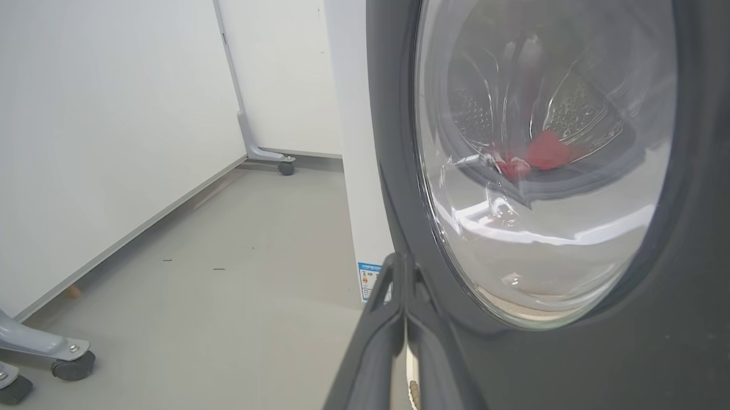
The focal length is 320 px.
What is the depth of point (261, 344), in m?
0.58
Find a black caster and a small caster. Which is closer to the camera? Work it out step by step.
Black caster: at (287, 169), depth ≈ 117.9 cm
Small caster: at (71, 370), depth ≈ 53.2 cm
Compare the depths: 53.2 < 117.9
Closer: small caster
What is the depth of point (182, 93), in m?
0.94
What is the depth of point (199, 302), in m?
0.67
